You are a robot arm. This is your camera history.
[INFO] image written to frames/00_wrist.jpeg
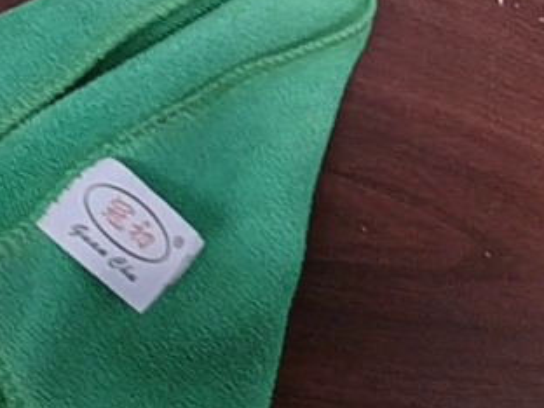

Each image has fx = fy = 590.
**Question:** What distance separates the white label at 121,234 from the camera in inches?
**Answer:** 5.3 in

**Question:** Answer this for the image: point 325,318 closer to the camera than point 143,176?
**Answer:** no

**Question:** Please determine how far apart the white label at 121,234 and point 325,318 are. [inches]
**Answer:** 2.8 in

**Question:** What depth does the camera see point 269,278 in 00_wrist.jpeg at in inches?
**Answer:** 6.2 in

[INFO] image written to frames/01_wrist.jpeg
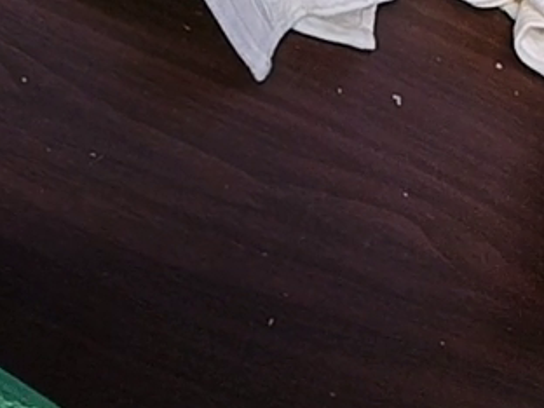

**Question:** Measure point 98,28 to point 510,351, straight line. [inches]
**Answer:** 9.6 in

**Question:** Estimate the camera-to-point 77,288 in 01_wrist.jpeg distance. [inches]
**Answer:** 8.3 in

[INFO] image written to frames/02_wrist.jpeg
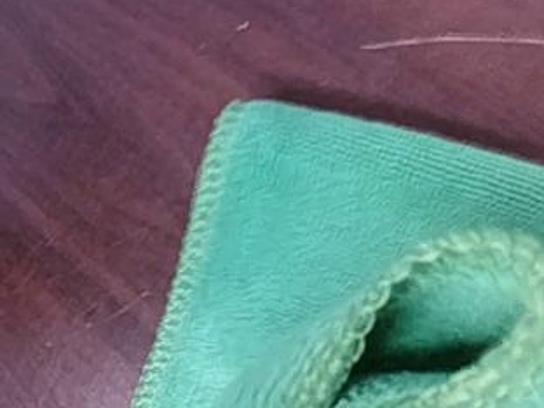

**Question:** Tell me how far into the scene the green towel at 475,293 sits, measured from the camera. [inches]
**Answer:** 3.7 in

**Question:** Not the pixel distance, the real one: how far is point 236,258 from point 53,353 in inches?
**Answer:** 3.0 in

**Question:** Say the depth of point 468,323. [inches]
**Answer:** 3.9 in

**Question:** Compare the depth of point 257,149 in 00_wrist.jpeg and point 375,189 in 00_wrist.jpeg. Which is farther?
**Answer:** point 375,189 in 00_wrist.jpeg

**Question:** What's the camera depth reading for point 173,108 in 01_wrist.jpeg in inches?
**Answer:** 10.1 in

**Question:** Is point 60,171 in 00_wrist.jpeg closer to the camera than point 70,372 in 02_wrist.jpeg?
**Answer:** yes

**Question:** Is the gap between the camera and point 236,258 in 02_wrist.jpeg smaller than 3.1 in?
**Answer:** no

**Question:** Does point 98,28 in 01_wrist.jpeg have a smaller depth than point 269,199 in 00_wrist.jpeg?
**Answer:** no

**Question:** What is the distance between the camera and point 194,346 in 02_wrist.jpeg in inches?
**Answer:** 5.8 in

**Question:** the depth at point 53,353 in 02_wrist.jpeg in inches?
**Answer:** 6.9 in

